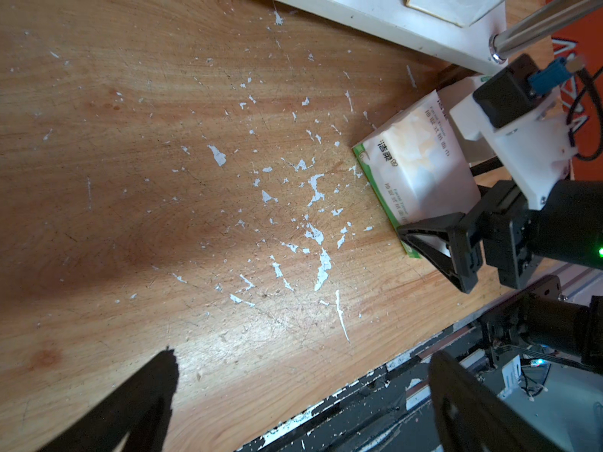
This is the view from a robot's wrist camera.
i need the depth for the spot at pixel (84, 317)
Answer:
17.4 cm.
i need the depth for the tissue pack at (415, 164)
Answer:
24.6 cm.
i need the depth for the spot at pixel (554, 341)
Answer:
34.7 cm.
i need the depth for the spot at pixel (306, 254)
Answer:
24.5 cm.
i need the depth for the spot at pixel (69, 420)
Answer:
17.1 cm.
